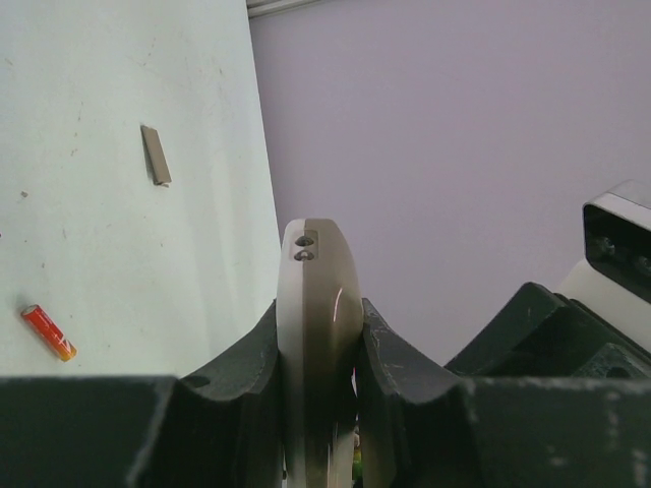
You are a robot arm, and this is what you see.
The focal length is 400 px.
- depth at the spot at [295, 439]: 4.0 inches
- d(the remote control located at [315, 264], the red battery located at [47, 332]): 9.0 inches
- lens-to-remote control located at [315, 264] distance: 4.1 inches
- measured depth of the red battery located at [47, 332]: 9.7 inches
